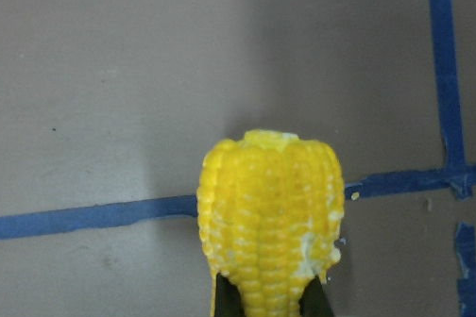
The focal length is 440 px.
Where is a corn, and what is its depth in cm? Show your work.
Position in the image: (270, 191)
Edge pixels: (203, 249), (337, 249)
Size in pixels = 337 − 203 = 134 px
Real size ≈ 4.6 cm
Depth = focal length × real size ÷ size in pixels = 440 × 4.6 ÷ 134 = 15.1 cm
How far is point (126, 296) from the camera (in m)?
0.193
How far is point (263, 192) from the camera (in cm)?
14.1
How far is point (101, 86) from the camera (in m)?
0.187
